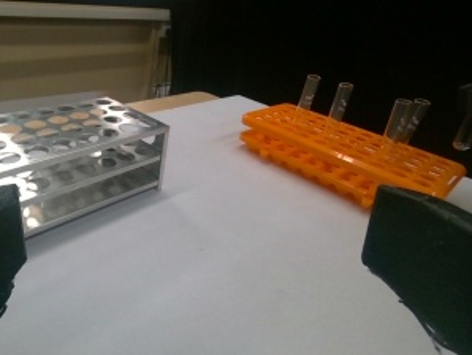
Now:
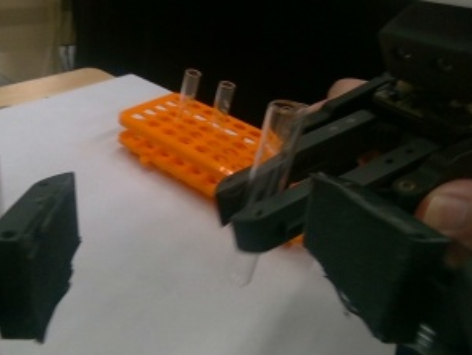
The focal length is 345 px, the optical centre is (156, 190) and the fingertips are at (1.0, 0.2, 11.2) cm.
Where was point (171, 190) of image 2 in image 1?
[289, 178]
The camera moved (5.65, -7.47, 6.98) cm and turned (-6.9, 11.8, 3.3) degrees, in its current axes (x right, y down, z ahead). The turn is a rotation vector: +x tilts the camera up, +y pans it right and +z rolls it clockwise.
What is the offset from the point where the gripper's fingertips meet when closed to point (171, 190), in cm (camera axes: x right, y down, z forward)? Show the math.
Same point in image 1: (289, 178)
Lens distortion: small
With the camera's turn undone = (289, 178) rotated by (6.9, -11.8, -3.3) degrees = (211, 132)
Shift in y = 132 - 190 = -58 px
Pixels from centre = 132 - 190 = -58 px
Depth = (focal length * move down - pixels from centre * move ahead) / shift = (345 * (-7.47) - (-58) * 6.98) / (-58) = (-2577.15 - (-404.84)) / (-58) = -2172.31 / (-58) = 37.5 cm
Right of the camera = (x - centre x) * depth / focal length = (171 - 156) * 37.5 / 345 = 1.6 cm
Down from the camera = (y - centre y) * depth / focal length = (190 - 190) * 37.5 / 345 = 0.0 cm
From the fingertips = (right, down, depth) - fingertips = (1.6, 0.0, 37.5) - (1.0, 0.2, 11.2) = (0.6, -0.2, 26.3) cm
Between the fingers? no
